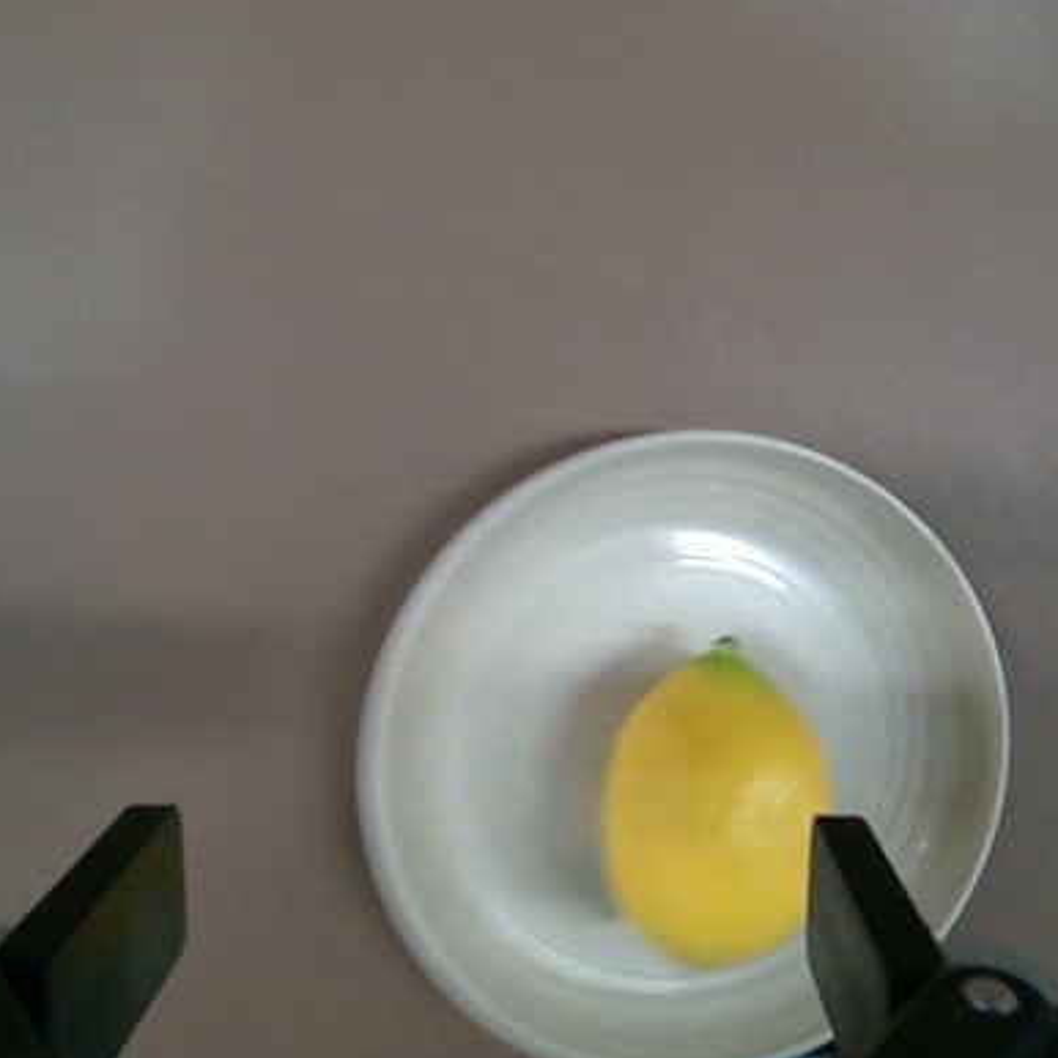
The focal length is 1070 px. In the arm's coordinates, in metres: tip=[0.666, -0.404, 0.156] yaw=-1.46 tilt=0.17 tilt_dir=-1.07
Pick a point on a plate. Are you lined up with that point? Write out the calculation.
Plate: at (500, 672)
Spot straight below the gripper: (452, 665)
Error right in the image: about 0.015 m
Error up in the image: about -0.004 m
Image right, in the arm's axes = (cos(yaw), sin(yaw)) = (cos(-1.46), sin(-1.46)) = (0.111, -0.994)
Image up, in the arm's axes = (-sin(yaw), cos(yaw)) = (0.994, 0.111)
Move = error right * image right + error up * image up = 0.015 * (0.111, -0.994) + (-0.004) * (0.994, 0.111) = (-0.002, -0.015) m
Target = tip + move = (0.666, -0.404) + (-0.002, -0.015) = (0.664, -0.419) m
Length of the move = sqrt((-0.002)^2 + (-0.015)^2) = 0.015 m
Lined up (within 0.02 m)? 0.015 < 0.02, so yes
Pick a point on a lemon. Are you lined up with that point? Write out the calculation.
Lemon: at (716, 807)
Spot straight below the gripper: (452, 665)
Error right in the image: about 0.067 m
Error up in the image: about -0.032 m
Image right, in the arm's axes = (cos(yaw), sin(yaw)) = (cos(-1.46), sin(-1.46)) = (0.111, -0.994)
Image up, in the arm's axes = (-sin(yaw), cos(yaw)) = (0.994, 0.111)
Move = error right * image right + error up * image up = 0.067 * (0.111, -0.994) + (-0.032) * (0.994, 0.111) = (-0.024, -0.070) m
Target = tip + move = (0.666, -0.404) + (-0.024, -0.070) = (0.642, -0.474) m
Length of the move = sqrt((-0.024)^2 + (-0.070)^2) = 0.074 m
Lined up (within 0.02 m)? 0.074 >= 0.02, so no
